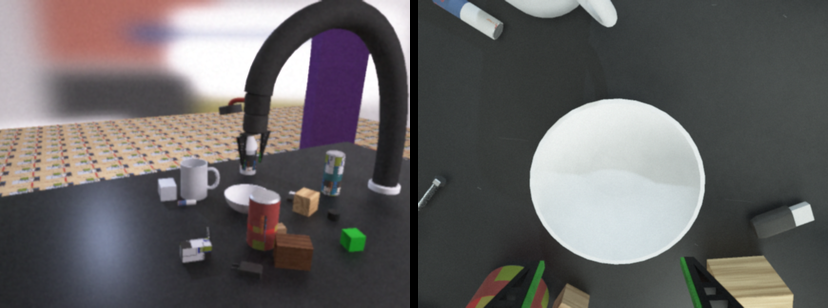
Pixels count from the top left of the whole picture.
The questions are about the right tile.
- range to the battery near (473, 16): 8.7 inches.
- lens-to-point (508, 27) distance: 9.3 inches.
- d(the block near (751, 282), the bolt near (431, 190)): 11.4 inches.
